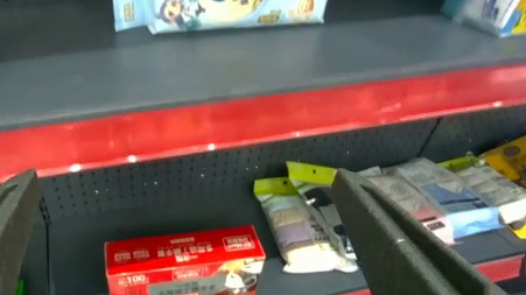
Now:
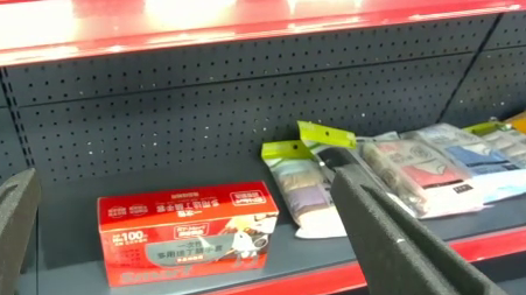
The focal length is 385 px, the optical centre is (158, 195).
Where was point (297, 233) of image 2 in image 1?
[285, 268]
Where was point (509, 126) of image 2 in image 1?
[482, 162]
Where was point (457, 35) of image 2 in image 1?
hidden
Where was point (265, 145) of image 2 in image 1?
[257, 181]
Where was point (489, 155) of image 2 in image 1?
[461, 193]
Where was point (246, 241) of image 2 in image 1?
[237, 281]
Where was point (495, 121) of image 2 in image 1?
[470, 156]
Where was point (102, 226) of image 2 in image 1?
[108, 271]
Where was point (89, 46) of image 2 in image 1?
[108, 157]
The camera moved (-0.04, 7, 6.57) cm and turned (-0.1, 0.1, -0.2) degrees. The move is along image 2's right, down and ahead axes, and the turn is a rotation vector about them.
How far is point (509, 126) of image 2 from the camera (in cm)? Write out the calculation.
Same point in image 1: (482, 162)
Lens distortion: small
Without the rotation = (482, 162) rotated by (0.1, -0.1, 0.2) degrees = (481, 163)
Parallax in y = 163 - 126 = 37 px
Pixels from centre = 163 - 195 = -32 px
Depth = (focal length * move down - pixels from centre * move ahead) / parallax = (385 * 7 - (-32) * 6.57) / 37 = (2695 - (-210.24)) / 37 = 2905.24 / 37 = 78.5 cm
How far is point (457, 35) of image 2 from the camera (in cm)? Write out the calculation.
Same point in image 1: hidden, so can't triangulate
Depth ~ 70.0 cm
